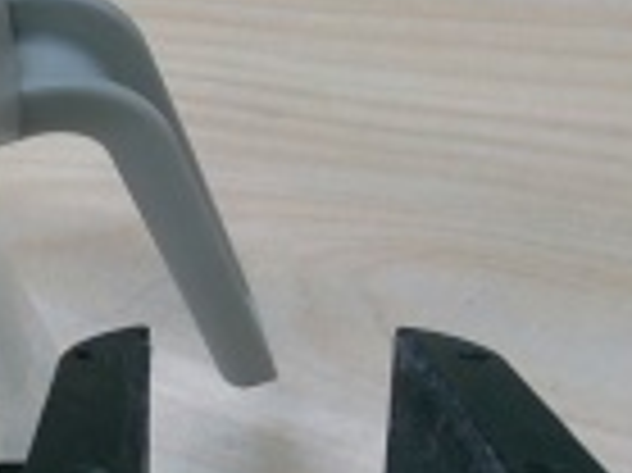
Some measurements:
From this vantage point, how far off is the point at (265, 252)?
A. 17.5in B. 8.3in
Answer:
B
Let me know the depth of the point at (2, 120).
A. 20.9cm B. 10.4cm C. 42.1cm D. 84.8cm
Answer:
B
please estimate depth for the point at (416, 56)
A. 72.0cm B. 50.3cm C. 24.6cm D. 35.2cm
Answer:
C
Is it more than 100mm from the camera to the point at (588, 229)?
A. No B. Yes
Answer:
B
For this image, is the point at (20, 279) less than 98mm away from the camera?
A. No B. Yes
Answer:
A
